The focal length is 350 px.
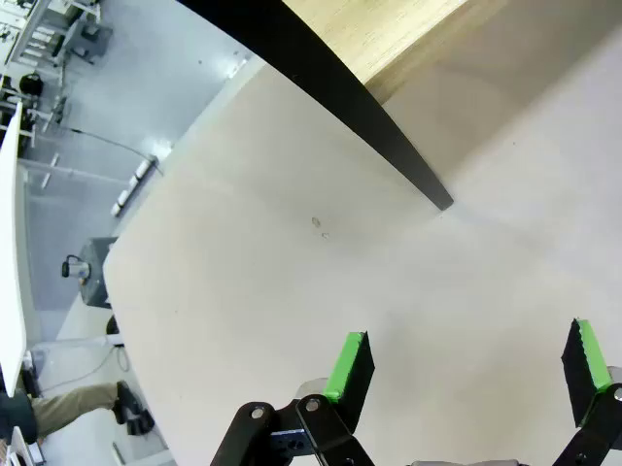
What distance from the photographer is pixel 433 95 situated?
0.236m

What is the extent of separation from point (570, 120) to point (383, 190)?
17.5 cm

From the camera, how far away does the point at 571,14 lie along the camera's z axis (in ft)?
0.737

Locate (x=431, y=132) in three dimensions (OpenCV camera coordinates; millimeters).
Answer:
(86, -75, 234)

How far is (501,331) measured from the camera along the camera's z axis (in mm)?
216

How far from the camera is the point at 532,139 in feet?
0.735

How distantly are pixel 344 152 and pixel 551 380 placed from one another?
0.232 meters

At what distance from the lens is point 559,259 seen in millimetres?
214

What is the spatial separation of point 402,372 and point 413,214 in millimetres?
108

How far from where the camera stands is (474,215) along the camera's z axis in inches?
8.88

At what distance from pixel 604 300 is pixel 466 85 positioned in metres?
0.201

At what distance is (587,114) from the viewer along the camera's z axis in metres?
0.218

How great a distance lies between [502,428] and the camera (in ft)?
0.681

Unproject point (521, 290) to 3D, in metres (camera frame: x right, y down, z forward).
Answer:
(0.149, 0.037, 0.217)

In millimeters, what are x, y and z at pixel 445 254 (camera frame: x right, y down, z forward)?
(91, 11, 226)

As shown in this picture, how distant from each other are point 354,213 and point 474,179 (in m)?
0.090

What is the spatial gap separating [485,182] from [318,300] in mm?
144

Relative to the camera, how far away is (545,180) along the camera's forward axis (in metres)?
0.220
